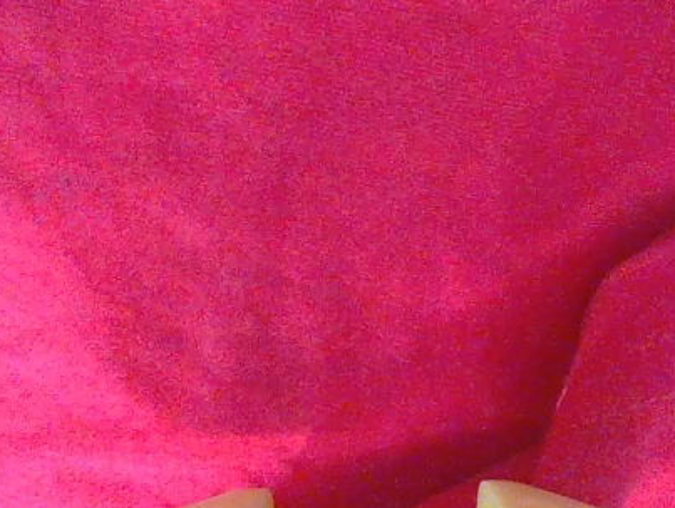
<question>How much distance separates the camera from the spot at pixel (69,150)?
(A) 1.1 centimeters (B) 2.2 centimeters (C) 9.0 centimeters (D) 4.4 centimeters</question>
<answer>C</answer>
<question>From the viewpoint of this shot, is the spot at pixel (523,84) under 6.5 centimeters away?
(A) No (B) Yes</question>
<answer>A</answer>
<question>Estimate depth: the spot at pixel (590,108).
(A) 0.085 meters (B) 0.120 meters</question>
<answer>A</answer>
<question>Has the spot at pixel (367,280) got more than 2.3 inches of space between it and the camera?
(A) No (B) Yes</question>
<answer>B</answer>
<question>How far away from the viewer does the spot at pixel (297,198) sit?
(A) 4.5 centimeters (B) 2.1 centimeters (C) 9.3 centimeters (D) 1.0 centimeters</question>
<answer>C</answer>
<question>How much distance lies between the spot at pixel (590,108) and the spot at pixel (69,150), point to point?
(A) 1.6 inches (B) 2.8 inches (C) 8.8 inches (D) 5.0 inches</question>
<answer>B</answer>
